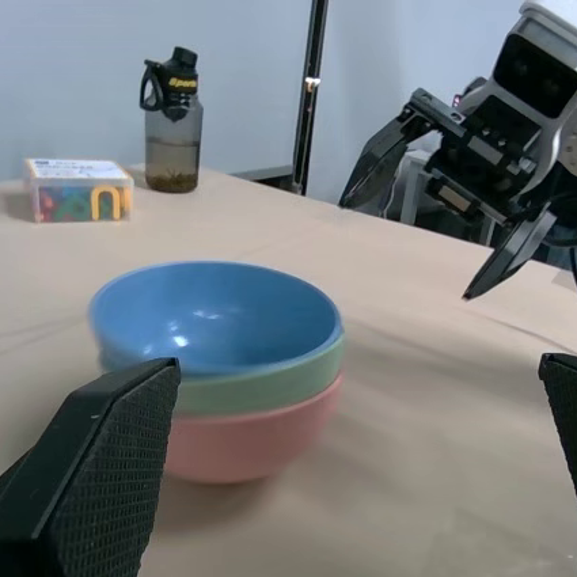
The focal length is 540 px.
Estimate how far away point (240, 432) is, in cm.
24.6
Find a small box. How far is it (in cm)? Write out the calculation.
Position in the image: (78, 189)
Edges: (30, 190), (132, 190)
Apparent size = 132 - 30 = 102 px
Physical size ≈ 11.5 cm
Distance = focal length × physical size / apparent size = 540 × 11.5 / 102 = 60.9 cm
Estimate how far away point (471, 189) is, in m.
0.310
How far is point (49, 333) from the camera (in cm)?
41.3
